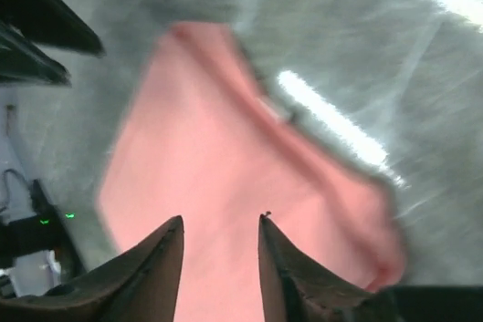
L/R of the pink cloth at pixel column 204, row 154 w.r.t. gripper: Left.
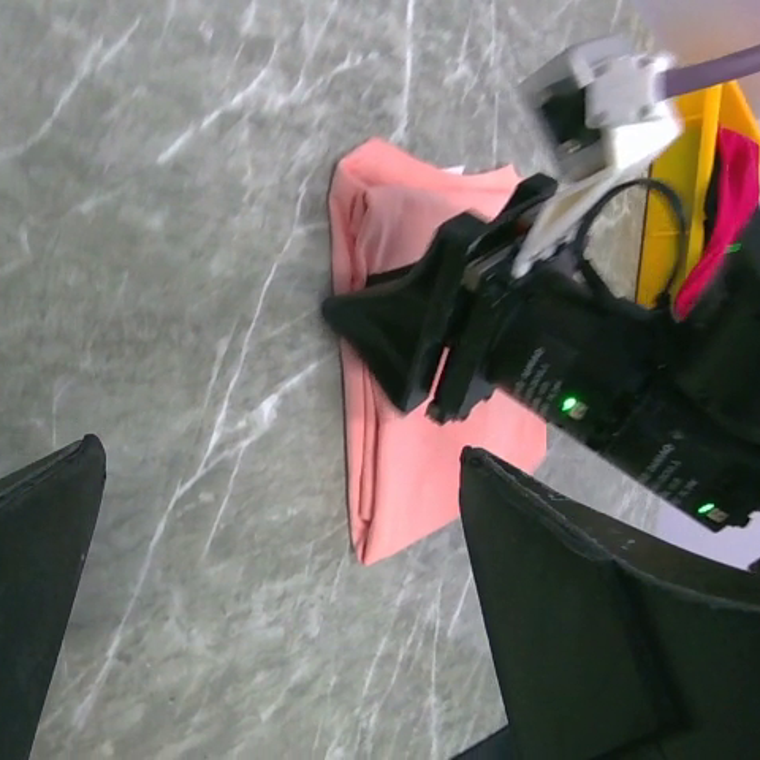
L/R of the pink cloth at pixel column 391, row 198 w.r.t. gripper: Right.
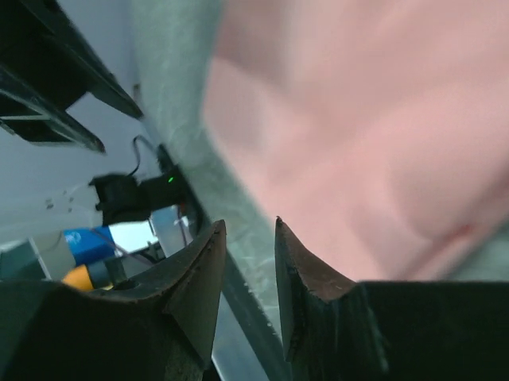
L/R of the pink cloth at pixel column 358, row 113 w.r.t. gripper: Right.
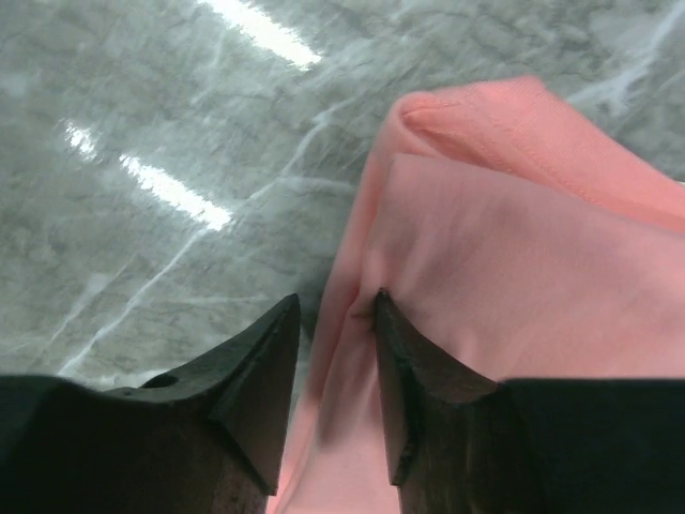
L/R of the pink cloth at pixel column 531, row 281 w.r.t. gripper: Right.
